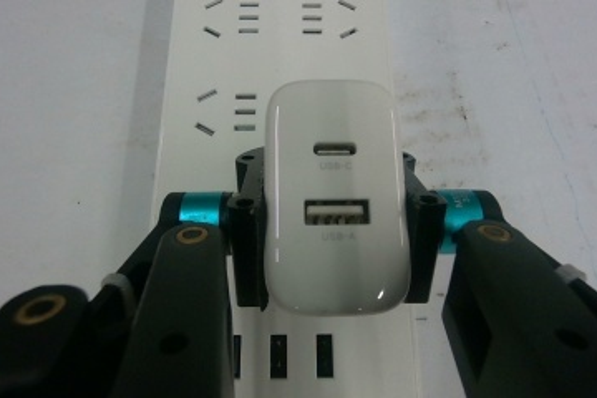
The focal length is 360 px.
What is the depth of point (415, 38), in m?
0.178
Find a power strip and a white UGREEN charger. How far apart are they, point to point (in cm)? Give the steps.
Power strip: pixel (251, 45), depth ≈ 13.9 cm
White UGREEN charger: pixel (335, 244), depth ≈ 8.6 cm
Difference across the image ≈ 7.5 cm
Depth difference = 13.9 − 8.6 = 5.3 cm
Total distance = √(difference across the image² + depth difference²) = √(7.5² + 5.3²) = 9.2 cm
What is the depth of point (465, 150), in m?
0.161
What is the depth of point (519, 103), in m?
0.169
